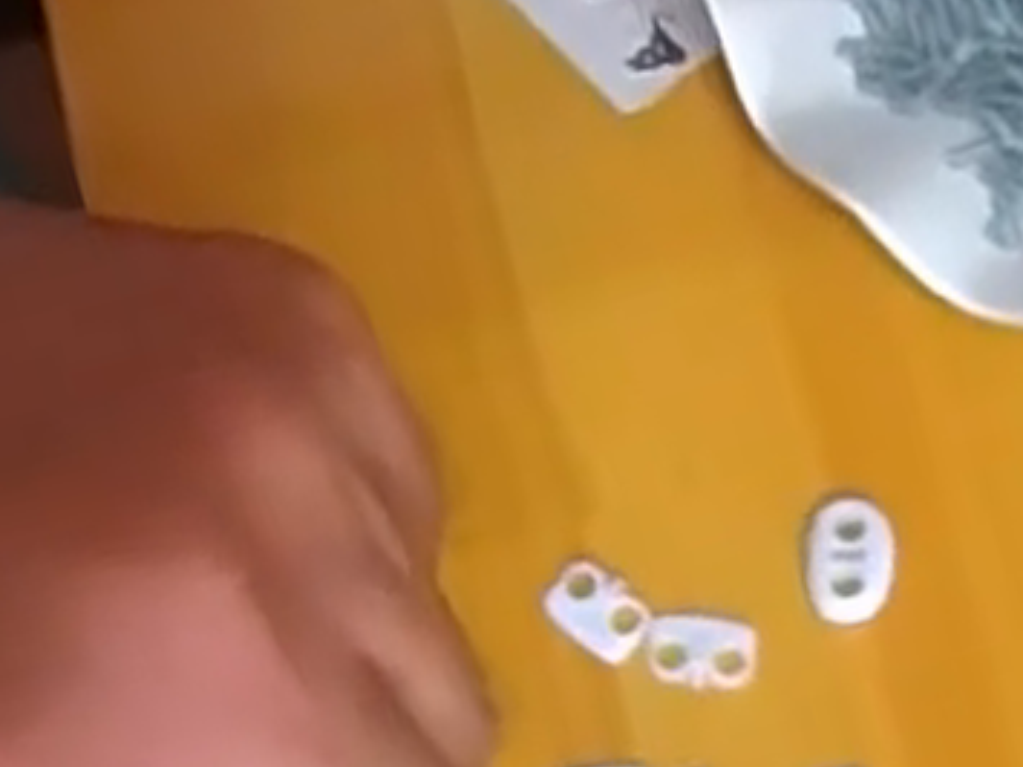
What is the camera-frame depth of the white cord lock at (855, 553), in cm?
39.4
